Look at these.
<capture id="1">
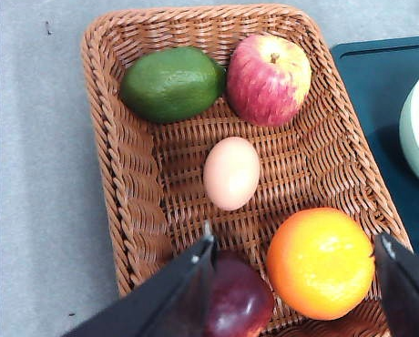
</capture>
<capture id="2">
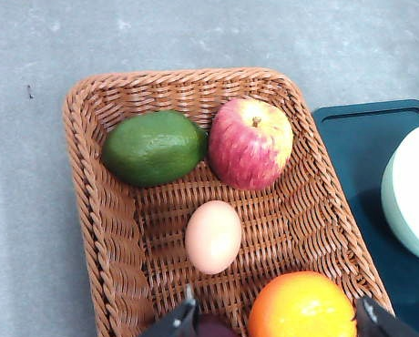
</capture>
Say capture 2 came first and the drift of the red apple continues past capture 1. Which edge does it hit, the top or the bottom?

The top

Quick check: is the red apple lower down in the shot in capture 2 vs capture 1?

Yes

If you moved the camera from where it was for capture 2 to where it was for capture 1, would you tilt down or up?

Down

